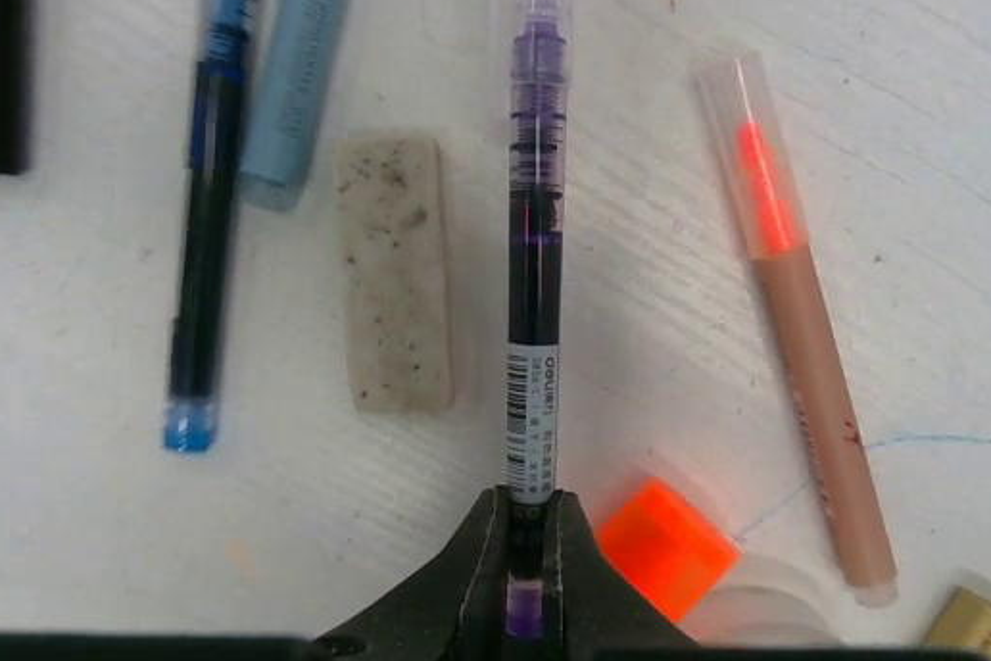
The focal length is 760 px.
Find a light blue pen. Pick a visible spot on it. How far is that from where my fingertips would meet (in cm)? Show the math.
Where the fingertips would meet: at (531, 510), depth ~ 14.9 cm
Light blue pen: at (283, 125), depth ~ 14.4 cm
Forward = object depth - fingertip depth = 14.4 - 14.9 = -0.5 cm
Right of the fingertips ~ -4.8 cm
Down from the fingertips ~ -7.5 cm
Distance = sqrt(forward**2 + right**2 + down**2) = sqrt((-0.5)**2 + (-4.8)**2 + (-7.5)**2) = 8.9 cm
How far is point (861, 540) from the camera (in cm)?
16.3
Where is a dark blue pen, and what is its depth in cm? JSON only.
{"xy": [214, 146], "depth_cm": 14.6}
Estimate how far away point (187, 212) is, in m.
0.149
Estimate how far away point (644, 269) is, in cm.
15.9
